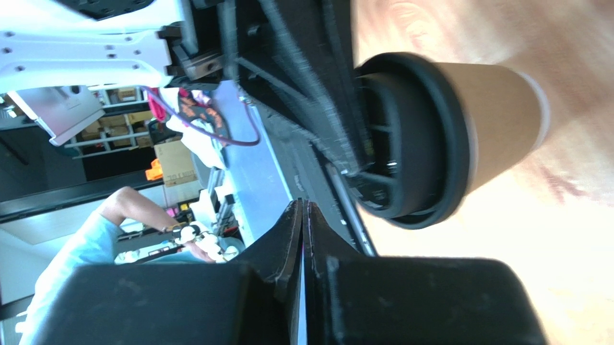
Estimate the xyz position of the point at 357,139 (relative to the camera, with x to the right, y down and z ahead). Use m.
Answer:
(0.025, -0.015, 0.144)

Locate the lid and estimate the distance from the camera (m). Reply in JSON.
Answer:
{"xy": [421, 136], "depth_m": 0.124}

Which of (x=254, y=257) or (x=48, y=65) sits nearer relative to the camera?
(x=254, y=257)

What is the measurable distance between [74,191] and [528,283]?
15.734ft

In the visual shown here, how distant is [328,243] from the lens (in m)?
0.090

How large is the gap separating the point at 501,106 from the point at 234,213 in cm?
86.1

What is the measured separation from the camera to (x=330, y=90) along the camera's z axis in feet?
0.428

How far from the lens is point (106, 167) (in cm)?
436.7

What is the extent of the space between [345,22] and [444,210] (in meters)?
0.088

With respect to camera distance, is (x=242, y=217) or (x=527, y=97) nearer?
(x=527, y=97)

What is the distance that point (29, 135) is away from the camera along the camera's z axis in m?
4.164

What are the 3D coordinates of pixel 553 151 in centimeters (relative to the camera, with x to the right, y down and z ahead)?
(14.3, -1.1, 17.5)

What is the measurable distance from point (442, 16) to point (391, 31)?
0.049 metres

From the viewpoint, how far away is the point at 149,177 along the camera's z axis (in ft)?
12.768

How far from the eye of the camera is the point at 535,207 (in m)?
0.191

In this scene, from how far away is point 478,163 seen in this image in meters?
0.128

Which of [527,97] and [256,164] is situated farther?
[256,164]

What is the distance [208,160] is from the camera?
0.934 metres
